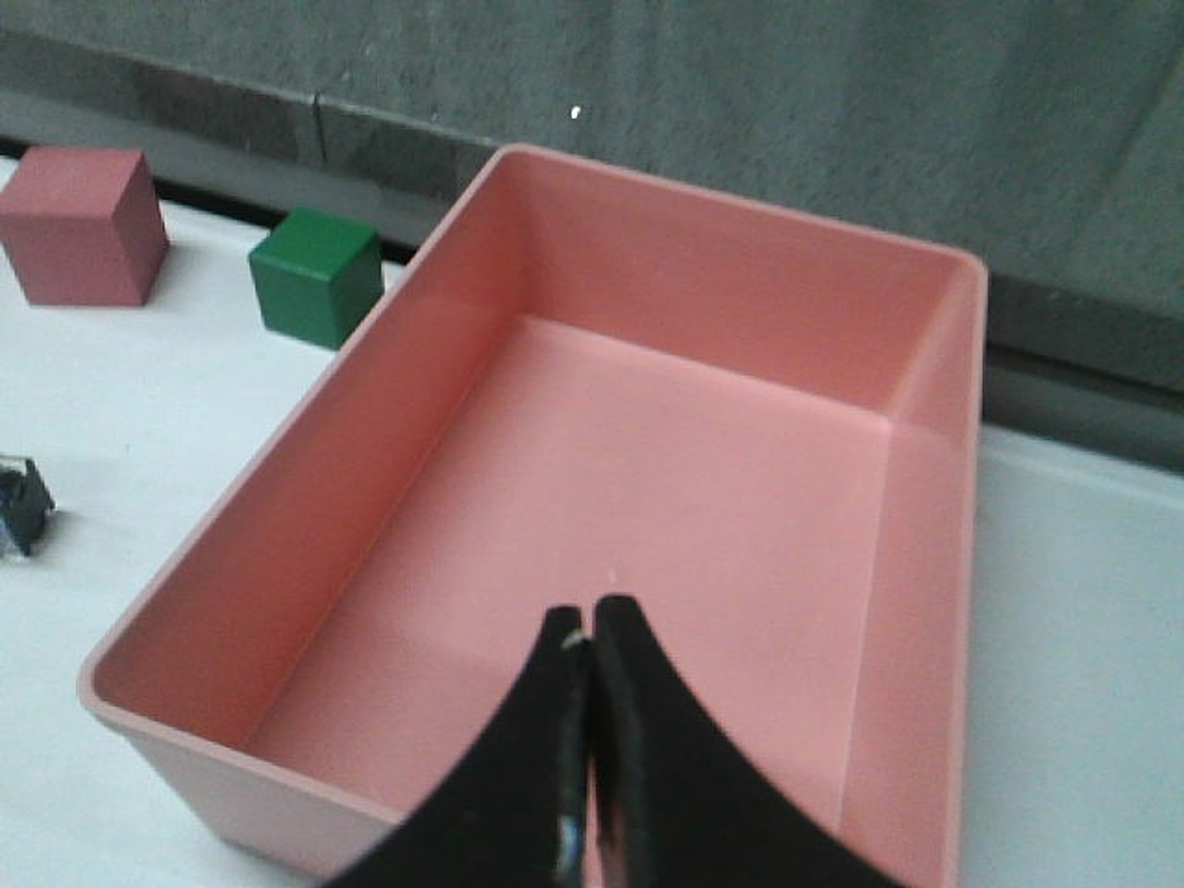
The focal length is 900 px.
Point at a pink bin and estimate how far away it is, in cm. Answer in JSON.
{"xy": [685, 398], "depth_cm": 47.3}
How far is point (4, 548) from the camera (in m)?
0.380
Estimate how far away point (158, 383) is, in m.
0.463
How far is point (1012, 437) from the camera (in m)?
0.485
